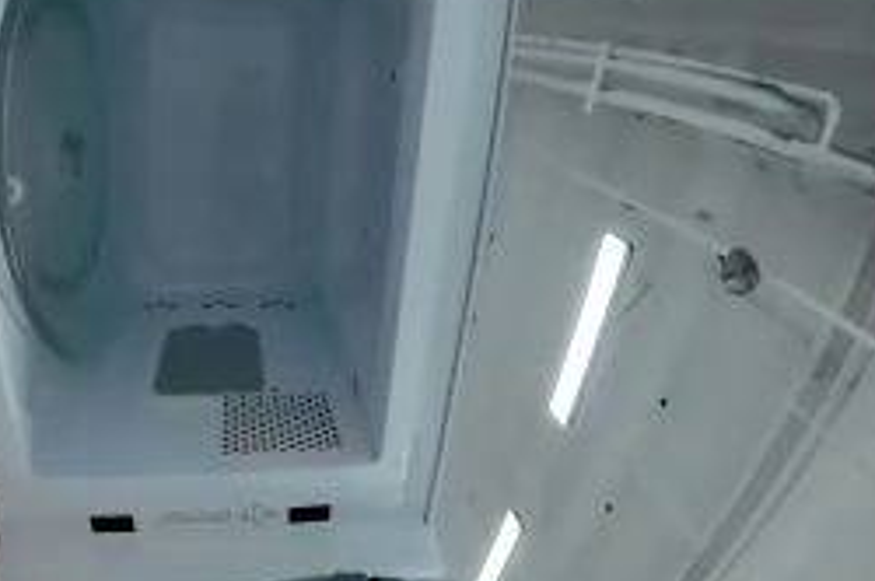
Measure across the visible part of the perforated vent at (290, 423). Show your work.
True span: about 6.3 cm
Opposite edges: (222, 423), (334, 423)
Span in pixels = 334 - 222 = 112 px
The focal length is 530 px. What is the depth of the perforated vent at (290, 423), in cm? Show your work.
Depth = focal length * true span / span in pixels = 530 * 6.3 / 112 = 29.8 cm
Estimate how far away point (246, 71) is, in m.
0.41
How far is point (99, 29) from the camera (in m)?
0.32
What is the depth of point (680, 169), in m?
2.90
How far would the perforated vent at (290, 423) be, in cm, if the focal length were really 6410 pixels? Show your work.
Depth = focal length * true span / span in pixels = 6410 * 6.3 / 112 = 360.6 cm
